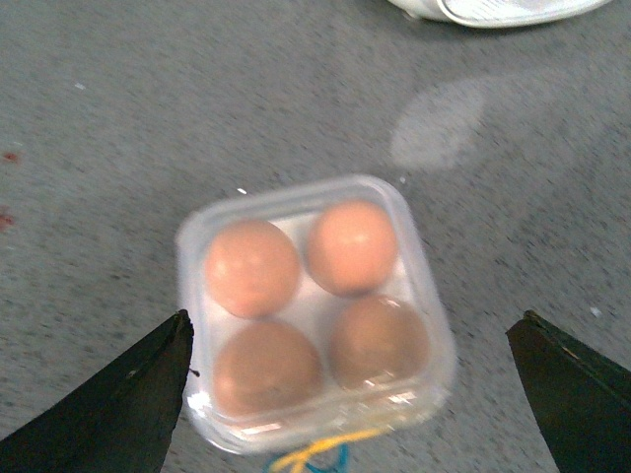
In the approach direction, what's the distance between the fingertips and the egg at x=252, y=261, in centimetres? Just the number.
5

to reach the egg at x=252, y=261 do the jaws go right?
no

